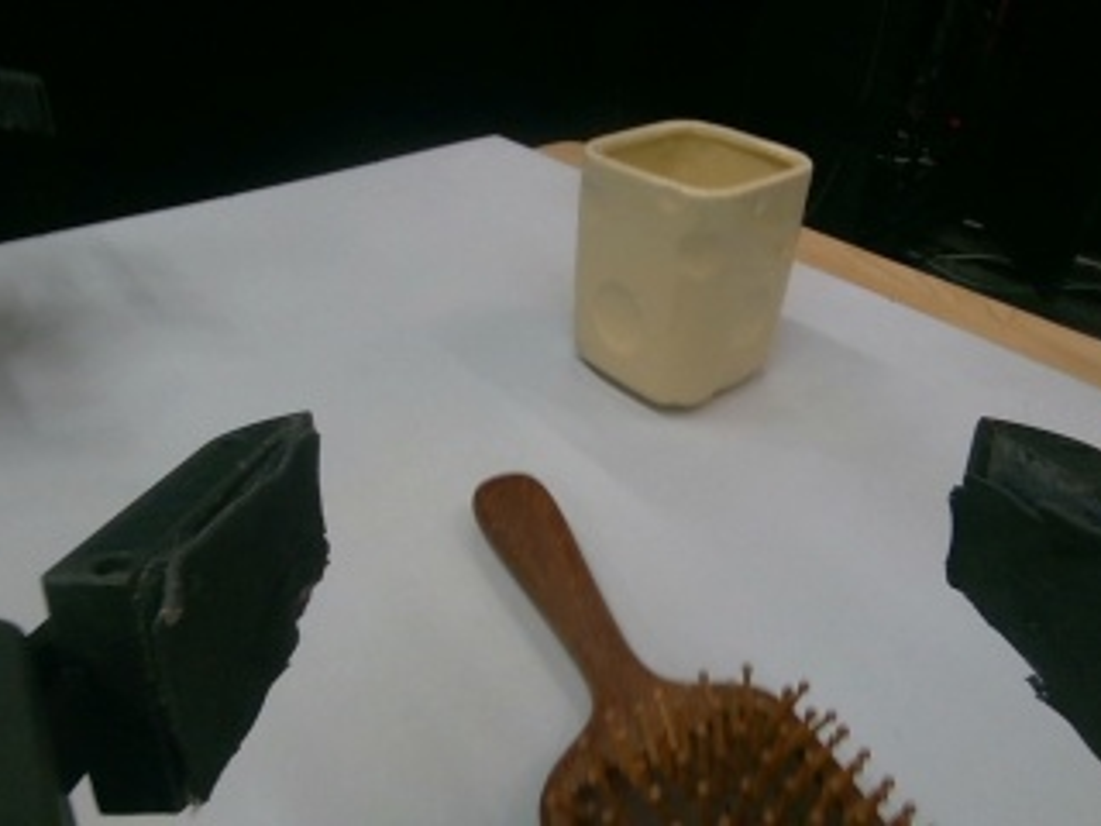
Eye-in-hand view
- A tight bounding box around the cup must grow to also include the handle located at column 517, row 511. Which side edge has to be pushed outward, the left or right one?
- left
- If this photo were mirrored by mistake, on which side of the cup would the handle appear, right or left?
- right
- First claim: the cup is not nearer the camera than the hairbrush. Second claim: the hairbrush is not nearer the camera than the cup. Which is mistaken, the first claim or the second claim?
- the second claim
